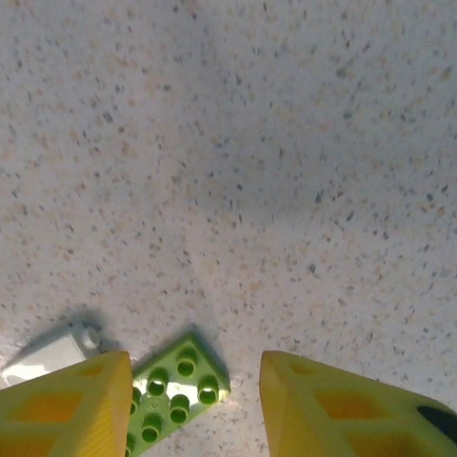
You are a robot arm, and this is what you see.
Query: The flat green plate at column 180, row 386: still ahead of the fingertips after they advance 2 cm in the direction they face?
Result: yes
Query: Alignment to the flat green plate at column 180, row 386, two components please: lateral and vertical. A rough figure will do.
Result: Correction is 1 cm left and 6 cm down.
